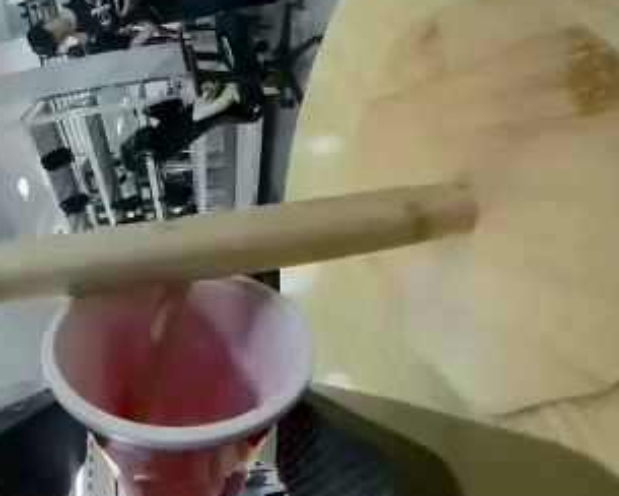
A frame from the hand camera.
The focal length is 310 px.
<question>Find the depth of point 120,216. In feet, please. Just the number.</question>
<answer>7.6</answer>
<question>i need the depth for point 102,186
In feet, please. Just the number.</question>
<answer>6.6</answer>
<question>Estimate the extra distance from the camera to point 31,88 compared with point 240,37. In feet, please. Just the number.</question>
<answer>0.9</answer>
